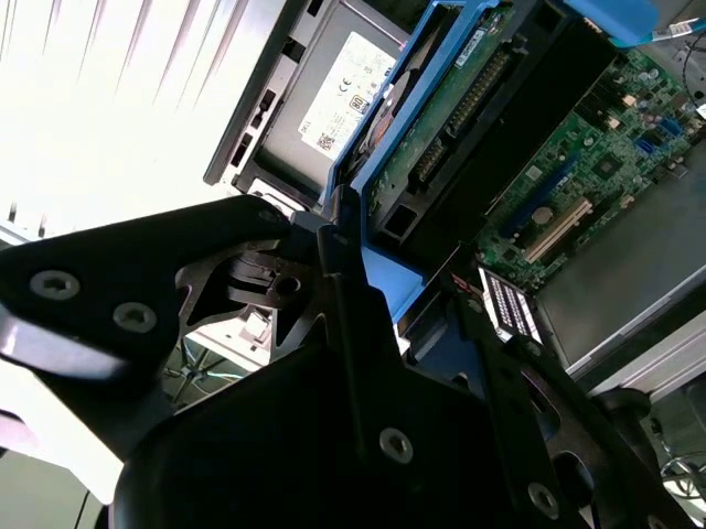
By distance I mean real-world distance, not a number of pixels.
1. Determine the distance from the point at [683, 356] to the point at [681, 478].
about 64.0 inches
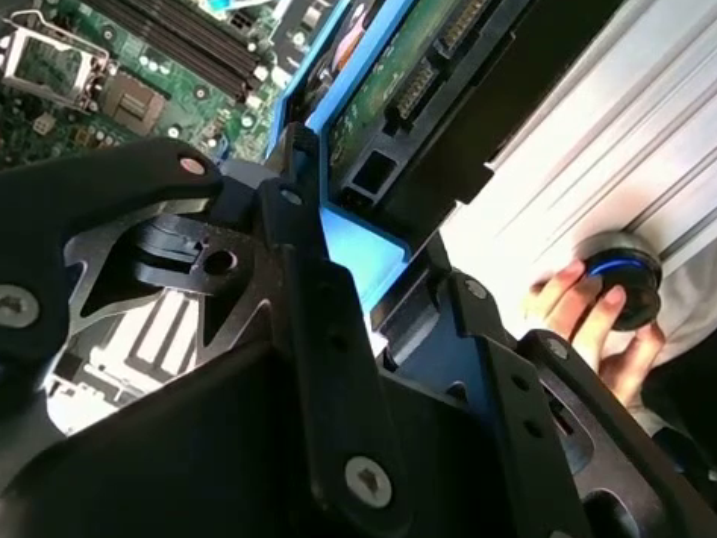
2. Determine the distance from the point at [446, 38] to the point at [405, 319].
about 2.3 inches
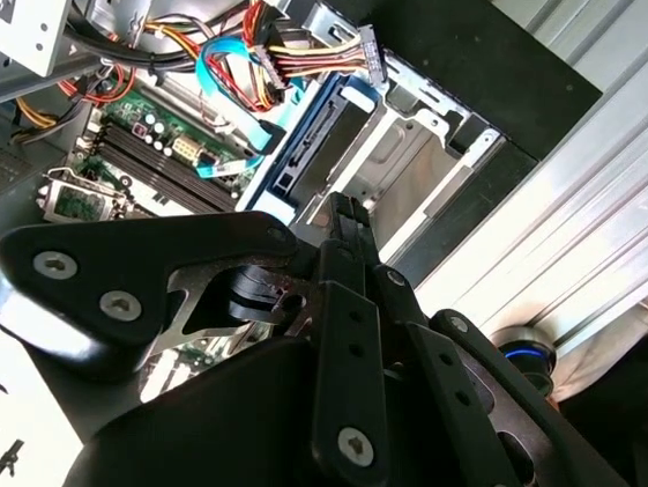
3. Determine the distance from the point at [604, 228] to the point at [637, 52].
about 5.7 inches
